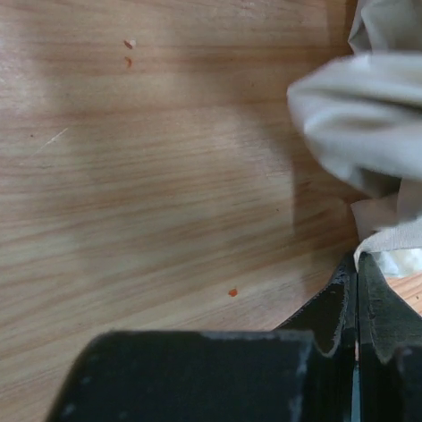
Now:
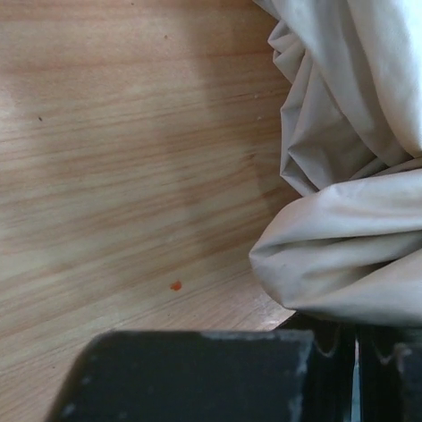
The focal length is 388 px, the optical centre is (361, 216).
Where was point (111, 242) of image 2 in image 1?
[189, 251]
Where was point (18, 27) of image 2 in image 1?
[150, 77]
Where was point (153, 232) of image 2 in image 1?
[222, 243]
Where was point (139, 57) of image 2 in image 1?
[232, 100]
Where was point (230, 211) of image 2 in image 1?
[285, 229]
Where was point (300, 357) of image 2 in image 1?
on the gripper
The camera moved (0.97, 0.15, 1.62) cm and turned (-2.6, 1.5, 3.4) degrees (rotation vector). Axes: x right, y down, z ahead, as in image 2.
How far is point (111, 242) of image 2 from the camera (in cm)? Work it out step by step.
In image 1: (189, 251)
Lens distortion: small
Without the rotation = (189, 251) rotated by (2.6, -1.5, -3.4) degrees = (179, 244)
Disparity in x = 179 - 111 = 68 px
Pixels from centre = 179 - 361 = -182 px
Depth = (focal length × move right - pixels from centre × move ahead) / disparity = (388 × 0.97 - (-182) × 1.62) / 68 = (376.36 - (-294.84)) / 68 = 671.2 / 68 = 9.9 cm
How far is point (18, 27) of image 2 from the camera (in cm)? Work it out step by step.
In image 1: (150, 77)
Lens distortion: too large to triangulate
Estimated depth ≈ 7.1 cm
